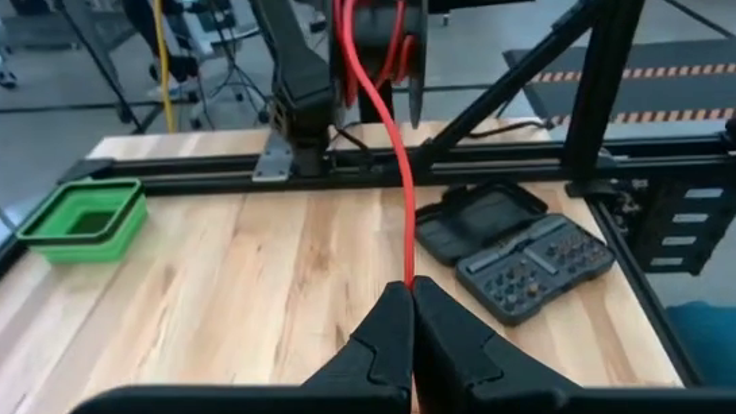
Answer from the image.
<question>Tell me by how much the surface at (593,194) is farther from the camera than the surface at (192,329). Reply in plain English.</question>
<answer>11.3 cm more distance.</answer>
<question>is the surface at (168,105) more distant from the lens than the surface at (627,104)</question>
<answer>No</answer>
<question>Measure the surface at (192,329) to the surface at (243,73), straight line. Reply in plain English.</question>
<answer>Best guess: 245.3 cm.</answer>
